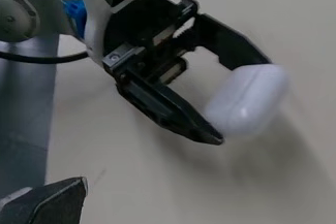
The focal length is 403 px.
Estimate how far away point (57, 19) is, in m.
0.309
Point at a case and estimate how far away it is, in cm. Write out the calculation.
Position in the image: (248, 97)
Endpoints: (221, 134), (276, 65)
Size in the image = sqrt((276 - 221)^2 + (134 - 65)^2) = 88 px
True size: about 5.5 cm
Distance = focal length * true size / size in the image = 403 * 5.5 / 88 = 25.2 cm
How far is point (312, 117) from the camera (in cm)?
28.8
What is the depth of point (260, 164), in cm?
27.2
